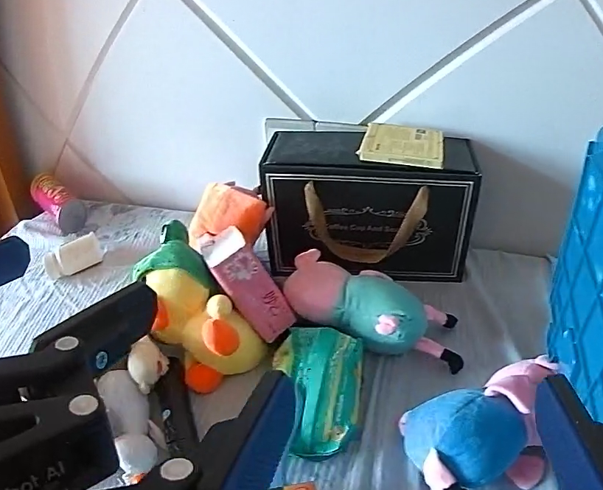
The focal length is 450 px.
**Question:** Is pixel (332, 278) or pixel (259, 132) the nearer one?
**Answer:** Pixel (332, 278).

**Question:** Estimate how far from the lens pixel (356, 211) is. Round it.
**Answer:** Approximately 57 centimetres.

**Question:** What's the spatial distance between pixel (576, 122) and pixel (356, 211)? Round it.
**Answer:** Approximately 34 centimetres.

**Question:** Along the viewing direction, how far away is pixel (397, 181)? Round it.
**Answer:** Approximately 53 centimetres.

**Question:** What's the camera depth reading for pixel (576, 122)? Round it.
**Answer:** Approximately 54 centimetres.

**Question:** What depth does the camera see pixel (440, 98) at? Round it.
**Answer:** Approximately 59 centimetres.

